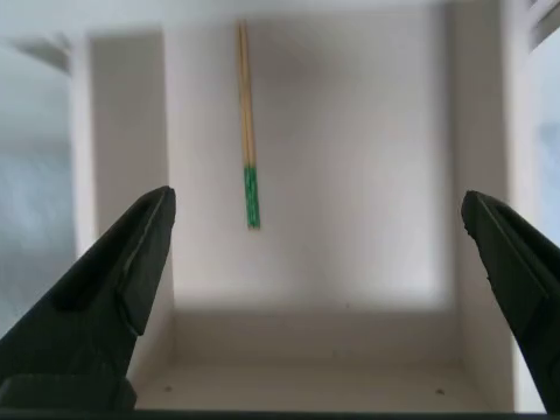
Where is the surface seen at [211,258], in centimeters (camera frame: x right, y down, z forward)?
(-8.1, 5.7, 46.0)

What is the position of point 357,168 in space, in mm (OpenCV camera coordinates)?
(85, -46, 418)

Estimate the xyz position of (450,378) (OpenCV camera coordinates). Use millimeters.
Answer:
(169, 166, 371)

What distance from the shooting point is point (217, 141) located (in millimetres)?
448

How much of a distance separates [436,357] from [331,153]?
24.8 centimetres

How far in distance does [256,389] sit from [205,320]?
0.363ft

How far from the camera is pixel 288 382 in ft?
1.29

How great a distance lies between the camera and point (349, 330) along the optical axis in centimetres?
42.5

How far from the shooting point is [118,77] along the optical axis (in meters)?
0.38

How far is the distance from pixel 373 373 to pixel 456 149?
0.25 m

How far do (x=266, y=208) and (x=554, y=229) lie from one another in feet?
1.73

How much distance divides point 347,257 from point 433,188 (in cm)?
11.9

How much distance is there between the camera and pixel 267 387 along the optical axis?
0.38 metres

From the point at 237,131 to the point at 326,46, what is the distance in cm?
13.5

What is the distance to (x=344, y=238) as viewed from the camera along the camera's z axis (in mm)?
427

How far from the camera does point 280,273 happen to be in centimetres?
44.4

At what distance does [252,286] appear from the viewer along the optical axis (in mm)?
451

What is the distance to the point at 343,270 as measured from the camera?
42.8 cm
